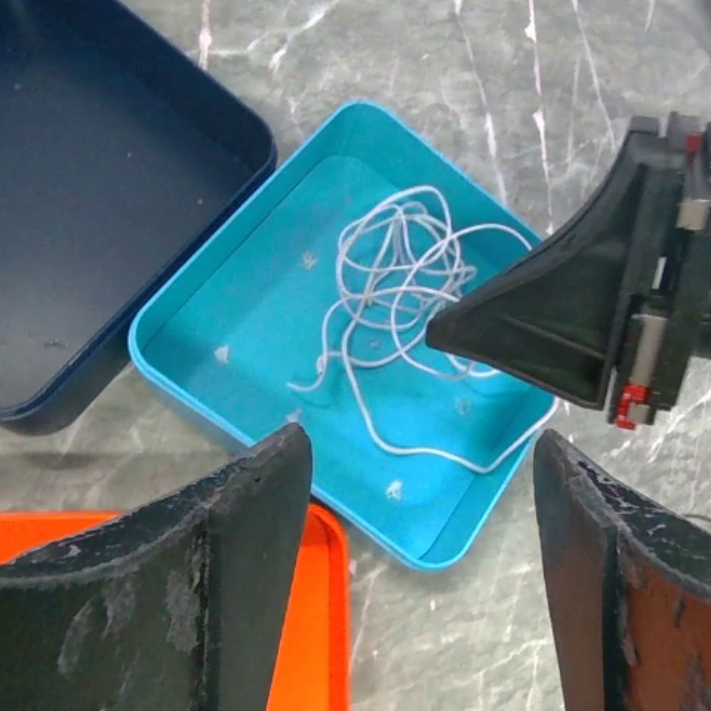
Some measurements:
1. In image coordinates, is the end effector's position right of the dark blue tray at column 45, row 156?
Yep.
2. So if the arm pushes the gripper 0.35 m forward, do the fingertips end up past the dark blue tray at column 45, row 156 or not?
Yep.
